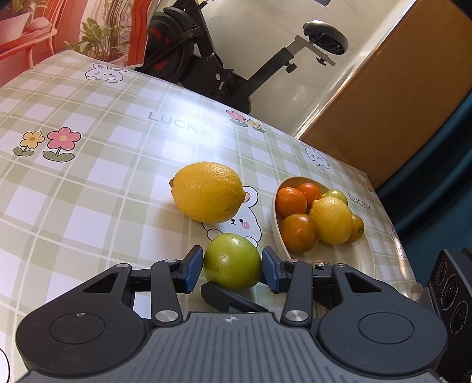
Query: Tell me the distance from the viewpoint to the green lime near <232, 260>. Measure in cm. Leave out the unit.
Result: 13.2
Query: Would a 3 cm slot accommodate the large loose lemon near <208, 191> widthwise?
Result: No.
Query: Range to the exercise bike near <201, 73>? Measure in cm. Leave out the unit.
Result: 92.9
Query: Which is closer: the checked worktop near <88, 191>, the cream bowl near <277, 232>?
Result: checked worktop
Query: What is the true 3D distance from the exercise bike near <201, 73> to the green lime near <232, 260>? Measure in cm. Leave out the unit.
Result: 103.1
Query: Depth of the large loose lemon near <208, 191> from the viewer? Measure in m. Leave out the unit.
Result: 0.170
